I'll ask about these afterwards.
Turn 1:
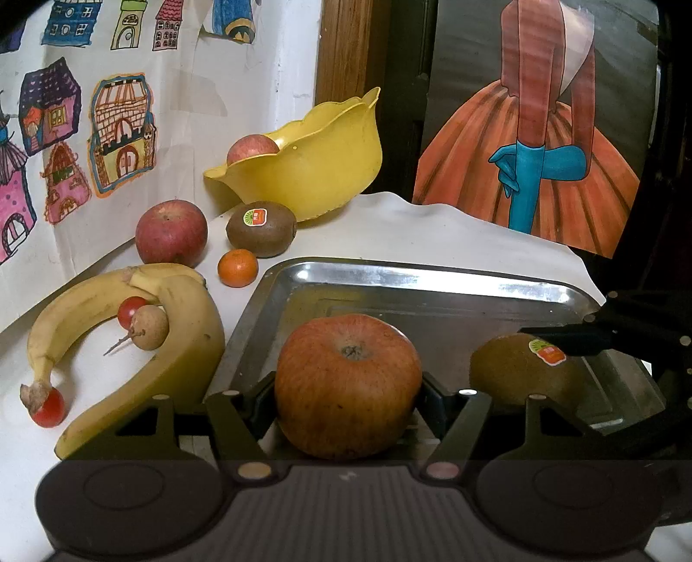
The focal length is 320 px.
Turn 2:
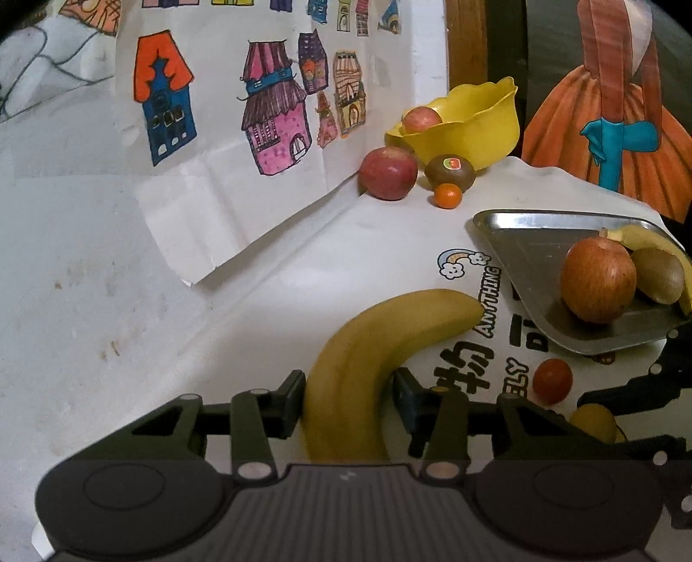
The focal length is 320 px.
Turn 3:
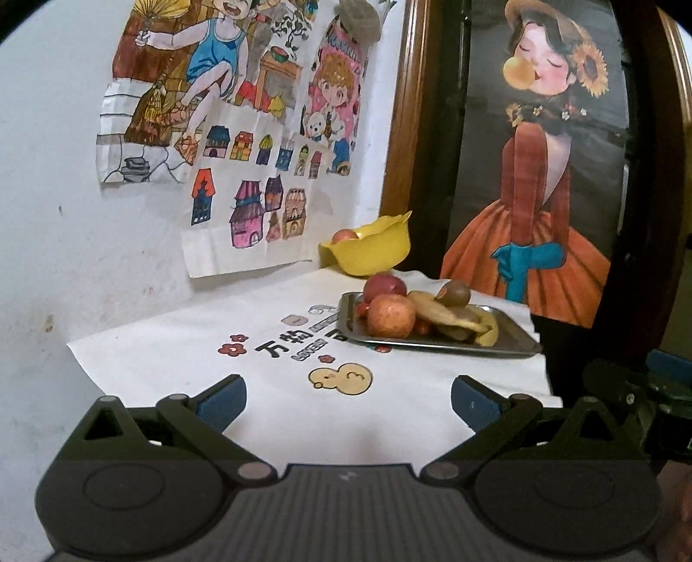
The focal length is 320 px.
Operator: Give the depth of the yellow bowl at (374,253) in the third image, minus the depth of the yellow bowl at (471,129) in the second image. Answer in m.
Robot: 0.329 meters.
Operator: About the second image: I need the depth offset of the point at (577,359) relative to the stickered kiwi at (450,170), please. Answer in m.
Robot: -0.188 meters.
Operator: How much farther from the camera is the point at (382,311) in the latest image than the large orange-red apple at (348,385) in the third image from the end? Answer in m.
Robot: 0.303 meters.
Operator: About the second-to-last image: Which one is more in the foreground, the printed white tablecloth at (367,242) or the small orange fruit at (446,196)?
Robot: The printed white tablecloth.
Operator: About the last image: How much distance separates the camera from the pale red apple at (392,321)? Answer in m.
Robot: 0.409 meters.
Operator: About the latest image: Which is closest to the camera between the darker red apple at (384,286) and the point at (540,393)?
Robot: The point at (540,393).
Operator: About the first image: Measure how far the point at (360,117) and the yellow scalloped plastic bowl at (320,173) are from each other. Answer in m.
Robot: 0.067 meters.
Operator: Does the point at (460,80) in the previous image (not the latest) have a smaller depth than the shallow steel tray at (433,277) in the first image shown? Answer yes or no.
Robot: No.
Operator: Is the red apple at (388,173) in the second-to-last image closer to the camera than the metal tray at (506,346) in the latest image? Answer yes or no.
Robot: Yes.
